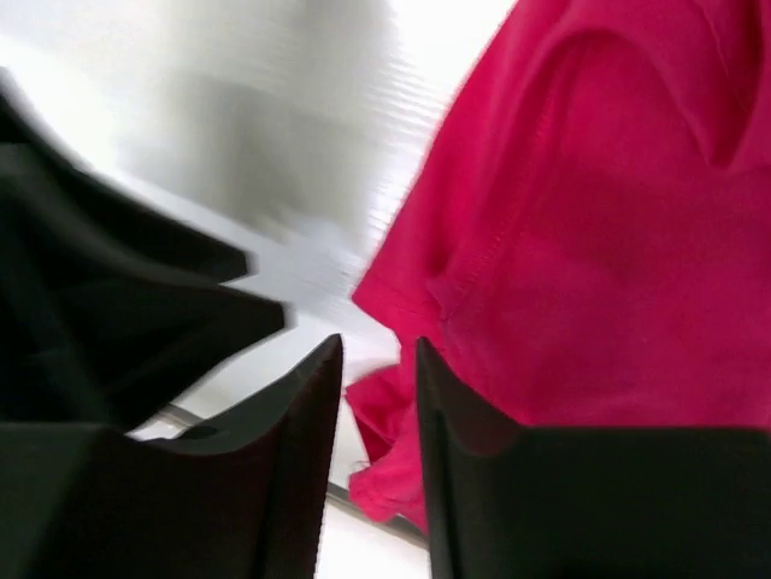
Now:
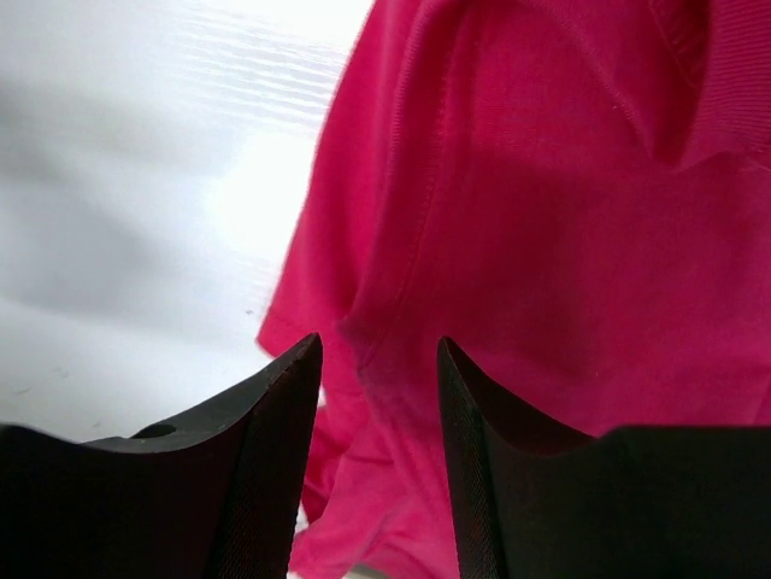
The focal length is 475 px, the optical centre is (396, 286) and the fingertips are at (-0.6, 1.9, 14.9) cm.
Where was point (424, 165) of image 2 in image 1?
[520, 166]
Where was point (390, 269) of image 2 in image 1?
[478, 243]
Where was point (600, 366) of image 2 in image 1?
[648, 337]
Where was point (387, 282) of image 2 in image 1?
[475, 255]
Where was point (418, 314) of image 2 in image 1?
[494, 283]
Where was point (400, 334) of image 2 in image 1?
[480, 299]
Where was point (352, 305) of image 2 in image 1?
[443, 271]
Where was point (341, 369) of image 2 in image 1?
[427, 321]
